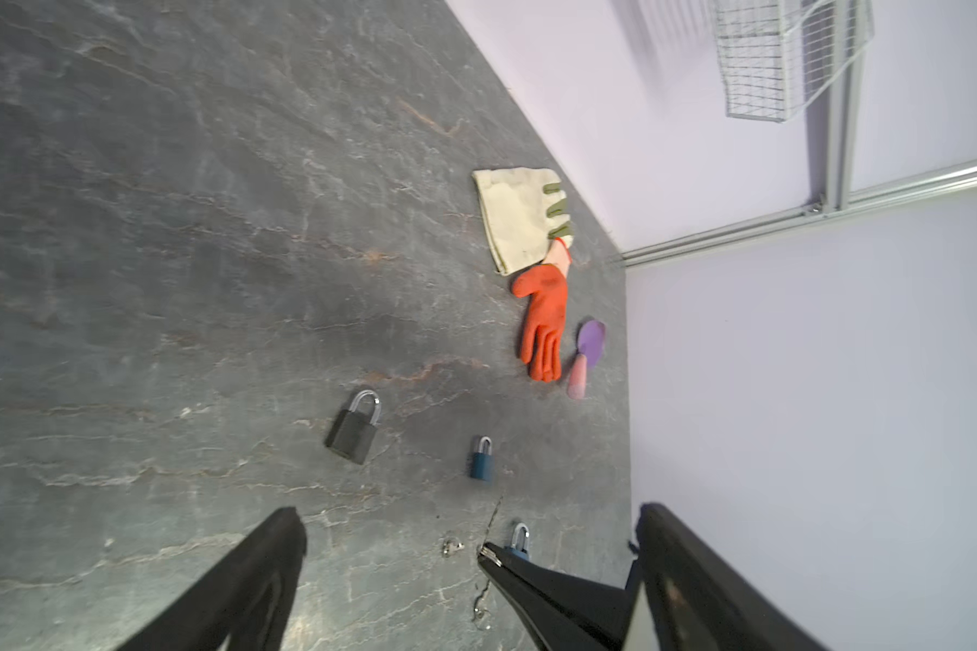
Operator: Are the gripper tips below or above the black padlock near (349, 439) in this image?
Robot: below
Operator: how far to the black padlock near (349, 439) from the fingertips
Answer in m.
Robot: 0.201 meters
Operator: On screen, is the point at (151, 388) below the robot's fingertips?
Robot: no
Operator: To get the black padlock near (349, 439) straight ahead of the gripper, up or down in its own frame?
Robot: down
